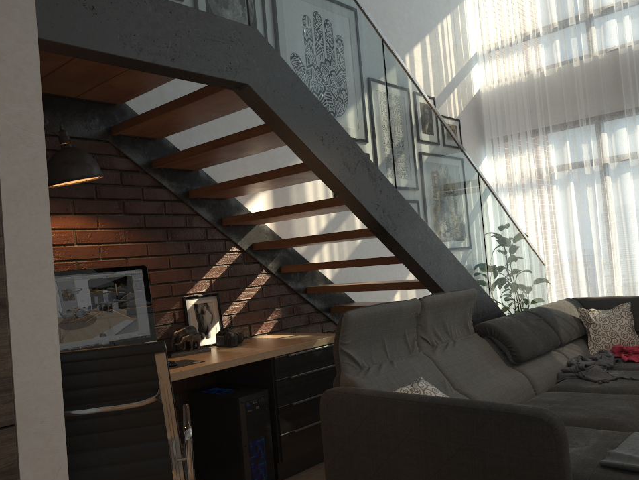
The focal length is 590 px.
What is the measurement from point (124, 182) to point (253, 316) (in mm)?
1260

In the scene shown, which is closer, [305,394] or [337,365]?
[337,365]

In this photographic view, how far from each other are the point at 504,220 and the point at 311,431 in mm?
2147

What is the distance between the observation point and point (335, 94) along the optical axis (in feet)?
10.1

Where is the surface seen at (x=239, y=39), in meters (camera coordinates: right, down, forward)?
(-0.34, -0.86, 2.55)

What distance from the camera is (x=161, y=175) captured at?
3.59m

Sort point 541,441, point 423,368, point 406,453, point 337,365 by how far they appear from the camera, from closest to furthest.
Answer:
1. point 541,441
2. point 406,453
3. point 337,365
4. point 423,368

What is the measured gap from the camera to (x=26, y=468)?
1597 millimetres

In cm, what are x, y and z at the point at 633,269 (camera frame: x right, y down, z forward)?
(312, 30, 593)

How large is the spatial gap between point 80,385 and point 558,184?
5502 millimetres

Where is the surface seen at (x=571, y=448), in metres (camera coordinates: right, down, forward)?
(0.98, 0.81, 2.32)

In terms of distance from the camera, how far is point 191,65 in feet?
7.67

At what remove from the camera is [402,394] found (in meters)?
2.40

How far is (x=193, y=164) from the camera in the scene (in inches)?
140

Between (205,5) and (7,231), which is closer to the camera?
(7,231)

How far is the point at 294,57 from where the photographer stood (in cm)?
287

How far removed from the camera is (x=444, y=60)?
641 centimetres

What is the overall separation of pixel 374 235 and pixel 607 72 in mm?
4065

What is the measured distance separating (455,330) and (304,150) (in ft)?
4.69

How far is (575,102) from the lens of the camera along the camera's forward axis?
6.26 meters

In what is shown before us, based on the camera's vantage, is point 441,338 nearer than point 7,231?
No

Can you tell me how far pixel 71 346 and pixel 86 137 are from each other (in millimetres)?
1142

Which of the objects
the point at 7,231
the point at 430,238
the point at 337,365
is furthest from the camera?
the point at 430,238
